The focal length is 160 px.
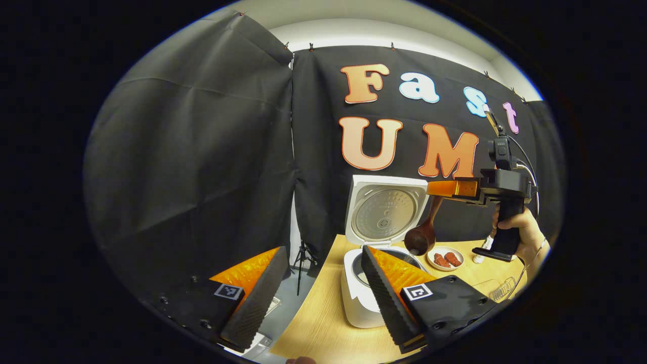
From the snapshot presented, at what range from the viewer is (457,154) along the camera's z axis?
0.624 m

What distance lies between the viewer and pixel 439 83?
1.845 ft

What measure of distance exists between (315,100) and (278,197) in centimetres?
66.3

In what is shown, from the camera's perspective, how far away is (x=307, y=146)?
35.43 inches

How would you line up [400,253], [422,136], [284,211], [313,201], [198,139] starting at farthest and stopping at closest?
[313,201]
[284,211]
[422,136]
[400,253]
[198,139]

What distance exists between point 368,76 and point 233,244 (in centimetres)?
114.8

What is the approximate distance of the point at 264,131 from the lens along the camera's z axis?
0.654 metres

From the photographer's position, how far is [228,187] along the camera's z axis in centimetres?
49.2

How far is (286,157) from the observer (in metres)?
0.867

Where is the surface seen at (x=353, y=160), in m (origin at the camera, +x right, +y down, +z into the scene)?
(0.156, -0.128, 0.834)

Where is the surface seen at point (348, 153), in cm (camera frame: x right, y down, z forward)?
(13.0, -17.1, 83.4)

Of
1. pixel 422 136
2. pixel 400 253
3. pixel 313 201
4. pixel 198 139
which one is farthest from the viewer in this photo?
pixel 313 201

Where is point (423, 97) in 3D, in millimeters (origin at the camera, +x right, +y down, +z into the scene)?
(540, -517, 627)

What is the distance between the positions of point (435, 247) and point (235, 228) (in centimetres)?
90.8

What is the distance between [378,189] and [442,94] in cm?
79.8

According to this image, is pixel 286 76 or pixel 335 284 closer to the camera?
pixel 335 284

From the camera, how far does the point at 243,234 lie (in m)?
0.574

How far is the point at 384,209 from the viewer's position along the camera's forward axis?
0.416 meters

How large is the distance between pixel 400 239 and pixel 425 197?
18.7 centimetres

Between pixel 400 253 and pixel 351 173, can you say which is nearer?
pixel 400 253

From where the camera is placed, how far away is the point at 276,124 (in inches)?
29.10

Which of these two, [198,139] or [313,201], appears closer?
[198,139]

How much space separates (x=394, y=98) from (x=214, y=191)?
0.936 meters
